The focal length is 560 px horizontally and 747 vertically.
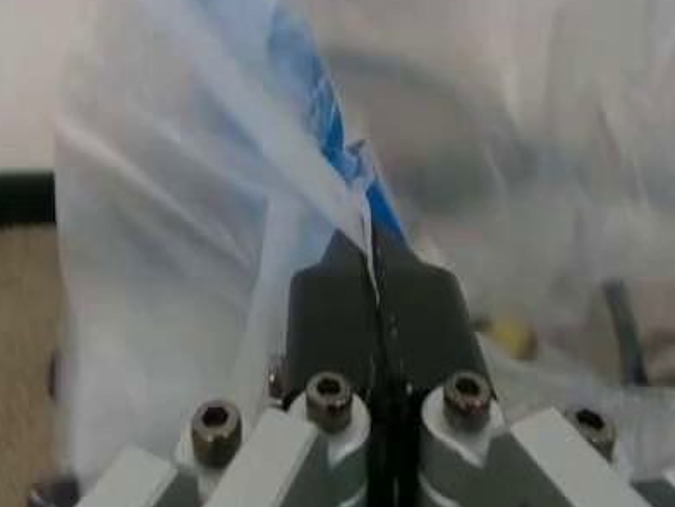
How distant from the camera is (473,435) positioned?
88 mm

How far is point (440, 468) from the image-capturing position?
8.8 centimetres

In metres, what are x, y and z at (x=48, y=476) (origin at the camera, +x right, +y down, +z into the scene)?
(-0.227, 0.132, 0.428)

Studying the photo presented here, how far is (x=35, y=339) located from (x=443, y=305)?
47.5cm

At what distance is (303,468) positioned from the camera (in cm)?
7.6

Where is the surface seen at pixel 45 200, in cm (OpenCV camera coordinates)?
(-28.3, -3.9, 52.7)

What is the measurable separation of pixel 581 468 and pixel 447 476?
2.2 centimetres

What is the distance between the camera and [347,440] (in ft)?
0.288

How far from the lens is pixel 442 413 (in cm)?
9.0

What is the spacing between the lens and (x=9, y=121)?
47.3 cm

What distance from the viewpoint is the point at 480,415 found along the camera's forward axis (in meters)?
0.088

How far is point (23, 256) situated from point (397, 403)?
1.735ft

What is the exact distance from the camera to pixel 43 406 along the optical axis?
1.498ft

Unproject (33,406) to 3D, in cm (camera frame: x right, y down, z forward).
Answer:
(-25.4, 9.6, 45.5)

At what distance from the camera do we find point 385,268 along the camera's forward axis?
0.397 feet

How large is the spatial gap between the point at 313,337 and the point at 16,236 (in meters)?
0.527
